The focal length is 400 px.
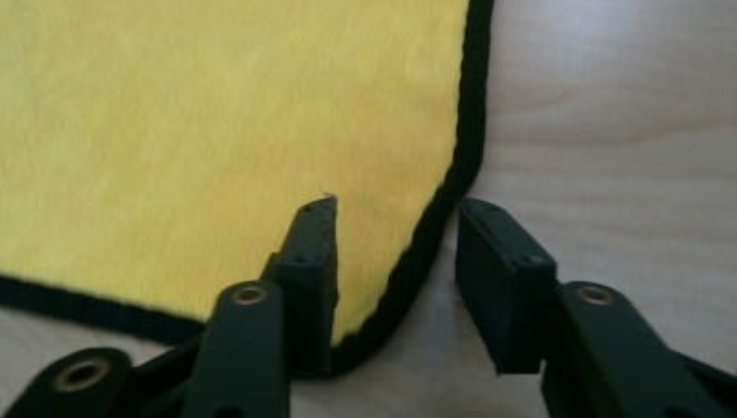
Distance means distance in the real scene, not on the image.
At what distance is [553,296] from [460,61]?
0.109 metres

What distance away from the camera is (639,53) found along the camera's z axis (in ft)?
0.470

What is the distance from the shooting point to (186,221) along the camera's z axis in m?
0.135

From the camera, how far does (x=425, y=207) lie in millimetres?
123

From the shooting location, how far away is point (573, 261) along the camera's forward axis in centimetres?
11.6

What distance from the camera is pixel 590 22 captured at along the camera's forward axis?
152mm

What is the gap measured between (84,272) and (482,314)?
4.72 inches

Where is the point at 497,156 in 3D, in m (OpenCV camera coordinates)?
(0.043, -0.018, 0.134)

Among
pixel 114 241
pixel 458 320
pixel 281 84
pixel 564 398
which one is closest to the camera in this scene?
pixel 564 398

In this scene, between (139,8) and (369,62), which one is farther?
(139,8)

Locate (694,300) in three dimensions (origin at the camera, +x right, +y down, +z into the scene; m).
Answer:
(0.088, 0.025, 0.107)

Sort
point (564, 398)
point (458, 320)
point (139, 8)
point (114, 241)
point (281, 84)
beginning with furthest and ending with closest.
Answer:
1. point (139, 8)
2. point (281, 84)
3. point (114, 241)
4. point (458, 320)
5. point (564, 398)

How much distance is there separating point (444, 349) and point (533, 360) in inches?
1.50

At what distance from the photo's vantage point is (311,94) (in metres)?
0.154

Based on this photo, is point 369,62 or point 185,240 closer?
point 185,240

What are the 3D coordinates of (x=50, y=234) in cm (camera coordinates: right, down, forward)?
(-11.6, 0.9, 14.3)

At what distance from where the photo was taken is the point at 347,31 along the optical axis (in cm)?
16.5

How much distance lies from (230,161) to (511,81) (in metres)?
0.105

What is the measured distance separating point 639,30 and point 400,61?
0.090m

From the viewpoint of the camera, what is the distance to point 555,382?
0.069 metres

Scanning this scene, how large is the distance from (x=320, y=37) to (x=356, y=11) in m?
0.020

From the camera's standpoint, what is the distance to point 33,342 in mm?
128

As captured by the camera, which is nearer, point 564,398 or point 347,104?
point 564,398
